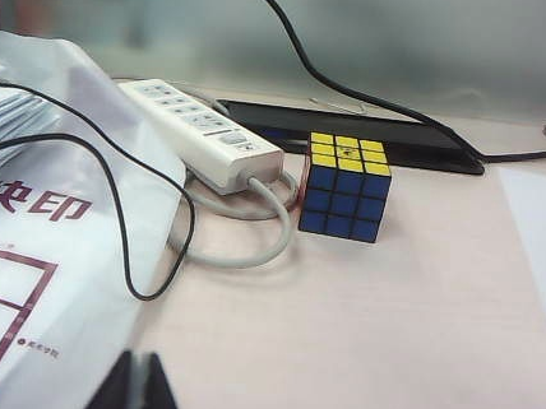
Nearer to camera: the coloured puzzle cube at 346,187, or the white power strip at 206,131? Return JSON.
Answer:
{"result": "coloured puzzle cube"}
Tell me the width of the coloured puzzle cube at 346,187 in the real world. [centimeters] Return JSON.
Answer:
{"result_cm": 5.8}
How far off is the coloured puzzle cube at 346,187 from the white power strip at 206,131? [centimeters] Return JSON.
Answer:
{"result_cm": 12.6}
